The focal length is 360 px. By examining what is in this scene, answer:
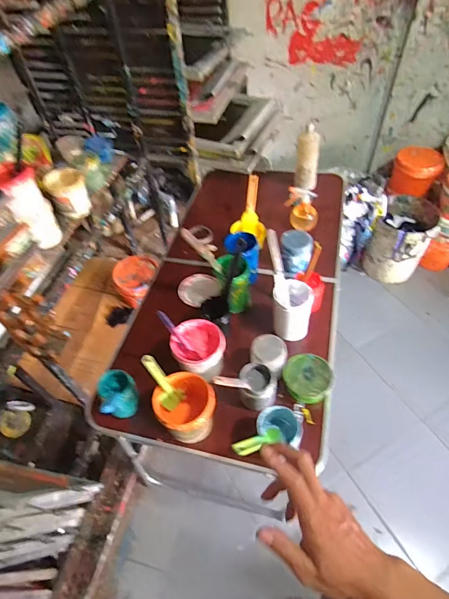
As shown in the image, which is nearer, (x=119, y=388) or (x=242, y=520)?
(x=119, y=388)

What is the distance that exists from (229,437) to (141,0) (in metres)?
1.29

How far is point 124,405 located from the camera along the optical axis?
86.8 cm

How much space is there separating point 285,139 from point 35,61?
4.421 ft

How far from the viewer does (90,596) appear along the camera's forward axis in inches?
46.07

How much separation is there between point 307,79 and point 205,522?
212.0 cm

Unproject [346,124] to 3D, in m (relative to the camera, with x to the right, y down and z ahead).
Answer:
(0.664, -0.950, 1.946)

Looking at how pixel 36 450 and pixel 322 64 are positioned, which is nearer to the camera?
pixel 36 450

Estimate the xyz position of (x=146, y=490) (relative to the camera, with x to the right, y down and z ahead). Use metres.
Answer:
(-0.300, 0.732, 1.375)

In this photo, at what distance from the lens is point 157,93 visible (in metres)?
1.33

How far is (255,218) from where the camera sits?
1231 mm

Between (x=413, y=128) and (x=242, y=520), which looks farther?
(x=413, y=128)

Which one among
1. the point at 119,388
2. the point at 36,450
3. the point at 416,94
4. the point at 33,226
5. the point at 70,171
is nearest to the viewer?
the point at 119,388

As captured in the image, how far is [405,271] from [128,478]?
164.8 cm

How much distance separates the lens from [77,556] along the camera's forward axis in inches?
47.38

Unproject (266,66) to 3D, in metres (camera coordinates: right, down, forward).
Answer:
(0.224, -1.239, 1.909)

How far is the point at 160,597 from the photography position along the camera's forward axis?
123.8 cm

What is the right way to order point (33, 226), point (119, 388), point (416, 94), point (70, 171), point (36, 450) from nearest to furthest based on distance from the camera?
point (119, 388) < point (33, 226) < point (70, 171) < point (36, 450) < point (416, 94)

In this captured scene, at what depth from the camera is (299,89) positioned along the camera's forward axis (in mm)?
1935

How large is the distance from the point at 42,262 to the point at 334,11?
1656mm

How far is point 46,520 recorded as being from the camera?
3.557ft

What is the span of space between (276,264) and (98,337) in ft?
3.83

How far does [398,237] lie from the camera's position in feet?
5.59
